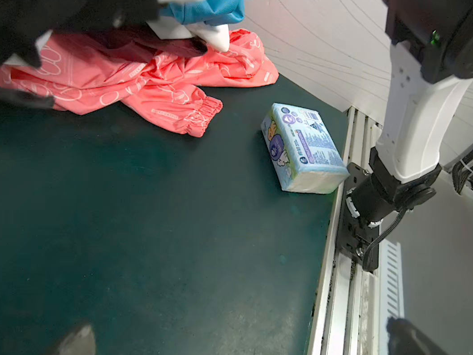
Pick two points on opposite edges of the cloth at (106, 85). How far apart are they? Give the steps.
Real span: about 45.5 cm
Edge pixels: (4, 87), (275, 82)
Span in the image = sqrt((275 - 4)^2 + (87 - 82)^2) = 271 px
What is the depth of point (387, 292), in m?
0.441
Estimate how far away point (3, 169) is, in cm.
32.4
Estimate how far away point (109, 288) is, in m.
0.301
